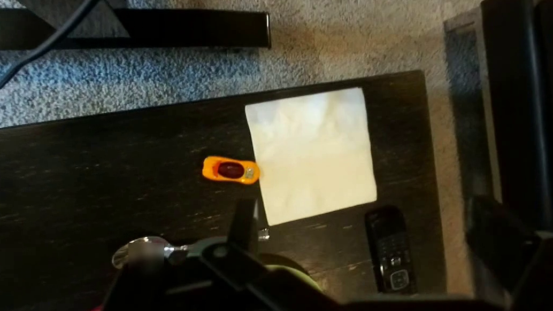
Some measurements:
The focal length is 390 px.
### Can you tell how far the surface at <357, 150> is from the camera in m?
0.549

### How far is the black phone located at <392, 250> to the surface at <93, 109> in m?
0.703

### What's the as-the-crow-flies distance from the black bench located at <106, 173> to the surface at <300, 170> in m?
0.246

### what depth is the black phone located at <392, 250> at
[m]
0.553

### The surface at <56, 187> and the surface at <357, 150>: distance in m?
0.387

### Tell me the distance between the camera and the black bench located at <106, 173>. [m]
0.490

